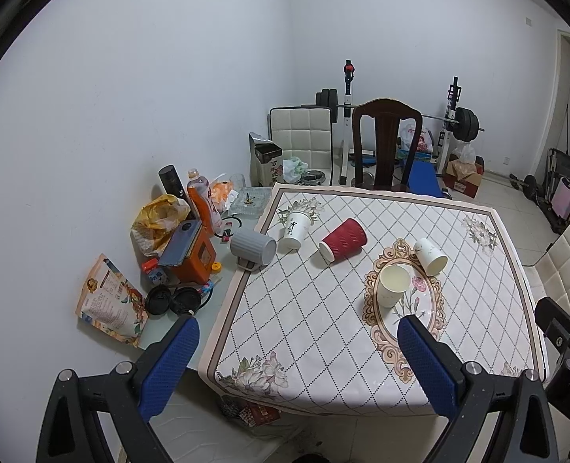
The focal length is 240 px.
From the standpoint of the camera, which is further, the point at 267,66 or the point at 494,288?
the point at 267,66

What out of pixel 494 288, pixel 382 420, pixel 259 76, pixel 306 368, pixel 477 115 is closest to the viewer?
pixel 306 368

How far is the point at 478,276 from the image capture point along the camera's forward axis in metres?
0.523

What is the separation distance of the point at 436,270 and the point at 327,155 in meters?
1.127

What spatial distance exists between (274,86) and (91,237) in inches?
60.24

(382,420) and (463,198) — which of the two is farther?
(463,198)

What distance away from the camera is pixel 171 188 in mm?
634

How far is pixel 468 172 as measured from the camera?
5.761 feet

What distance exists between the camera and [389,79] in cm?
182.6

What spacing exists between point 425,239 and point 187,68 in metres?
0.950

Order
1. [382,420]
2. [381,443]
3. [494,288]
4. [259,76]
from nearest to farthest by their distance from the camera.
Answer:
[494,288] → [381,443] → [382,420] → [259,76]

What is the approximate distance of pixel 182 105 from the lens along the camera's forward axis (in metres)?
0.702

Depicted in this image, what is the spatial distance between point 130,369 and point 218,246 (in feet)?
2.245

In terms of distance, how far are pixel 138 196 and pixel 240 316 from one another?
431 millimetres

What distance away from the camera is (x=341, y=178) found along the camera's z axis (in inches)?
85.15

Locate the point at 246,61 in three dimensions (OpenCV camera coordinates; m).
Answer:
(-0.218, -0.908, 1.054)

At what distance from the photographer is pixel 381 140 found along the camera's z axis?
1251 millimetres

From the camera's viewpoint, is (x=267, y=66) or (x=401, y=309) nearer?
(x=401, y=309)

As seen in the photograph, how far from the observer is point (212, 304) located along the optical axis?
586 mm

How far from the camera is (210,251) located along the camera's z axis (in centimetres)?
66.4

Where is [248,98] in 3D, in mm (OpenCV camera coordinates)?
(-204, -720, 1164)

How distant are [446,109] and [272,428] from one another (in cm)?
280.8

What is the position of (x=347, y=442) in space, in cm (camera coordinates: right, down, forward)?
(26.3, 91.9, 73.4)
